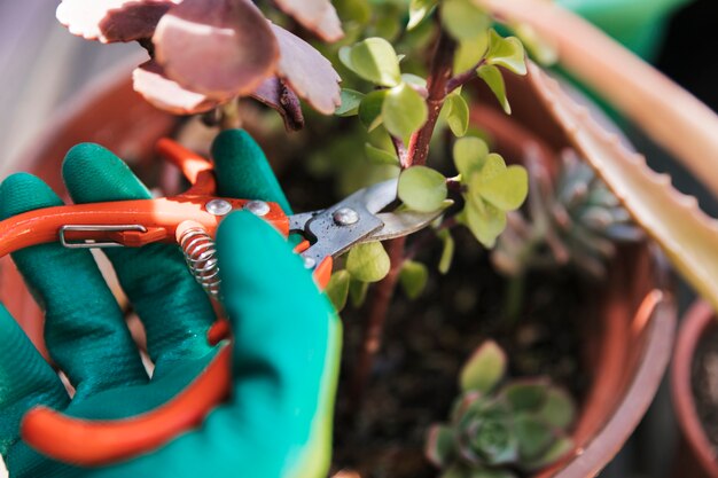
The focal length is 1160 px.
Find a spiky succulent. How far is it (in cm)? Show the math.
Position in the image: (564, 222)
Opposite edges: (491, 257), (617, 200)
Size in the image = √((617 − 491)² + (257 − 200)²) = 138 px
Real size ≈ 7.2 cm
Depth = focal length × real size / size in the image = 1160 × 7.2 / 138 = 60.5 cm
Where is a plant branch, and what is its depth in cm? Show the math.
Position in the image: (432, 99)
Opposite edges: (415, 164), (447, 34)
Size in the image = √((447 − 415)² + (164 − 34)²) = 134 px
Real size ≈ 4.9 cm
Depth = focal length × real size / size in the image = 1160 × 4.9 / 134 = 42.4 cm
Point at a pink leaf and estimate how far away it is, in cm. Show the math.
Position in the image: (169, 92)
Opposite edges: (132, 73), (208, 110)
Size in the image = √((208 − 132)² + (110 − 73)²) = 85 px
Real size ≈ 2.7 cm
Depth = focal length × real size / size in the image = 1160 × 2.7 / 85 = 36.8 cm
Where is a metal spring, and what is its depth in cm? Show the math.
Position in the image: (201, 258)
Opposite edges: (189, 228), (216, 297)
Size in the image = √((216 − 189)² + (297 − 228)²) = 74 px
Real size ≈ 2.5 cm
Depth = focal length × real size / size in the image = 1160 × 2.5 / 74 = 39.2 cm
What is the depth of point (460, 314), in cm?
64.7
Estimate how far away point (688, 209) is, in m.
0.498
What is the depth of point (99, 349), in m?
0.435
